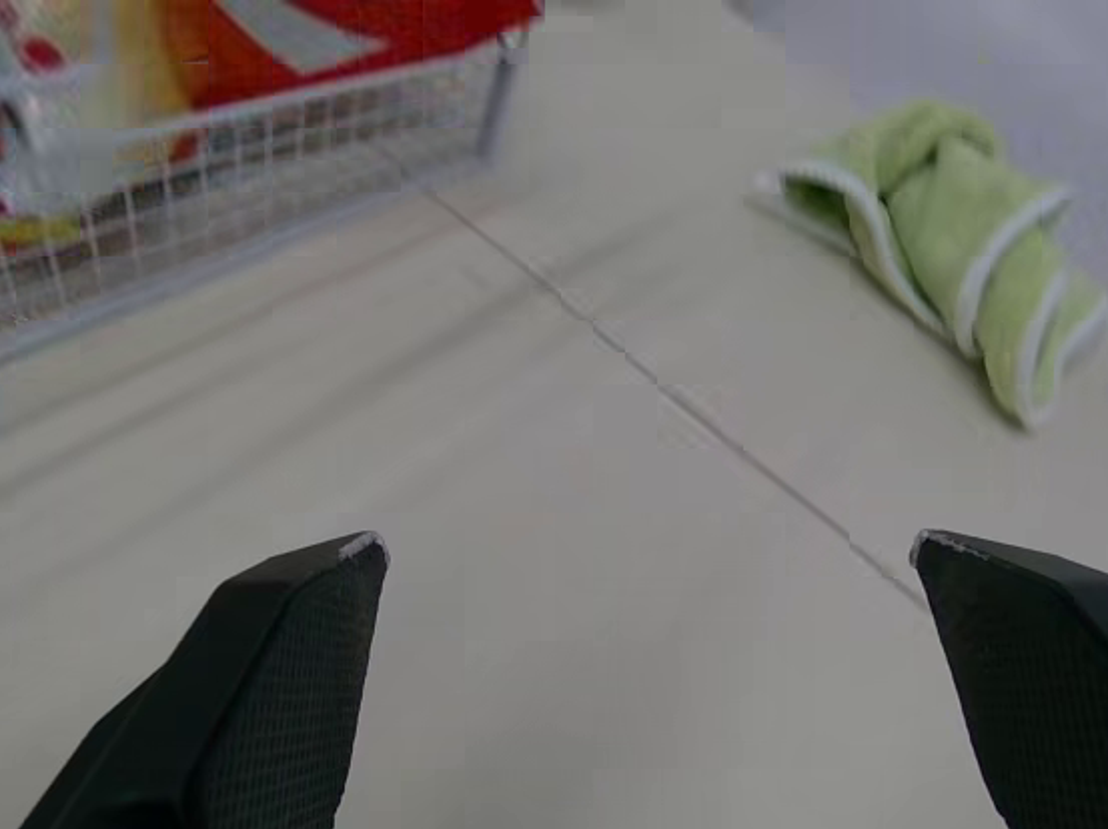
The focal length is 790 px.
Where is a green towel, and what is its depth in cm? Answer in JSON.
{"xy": [916, 191], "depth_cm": 40.6}
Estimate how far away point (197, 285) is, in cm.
26.8
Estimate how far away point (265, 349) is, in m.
0.26
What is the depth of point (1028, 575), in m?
0.08
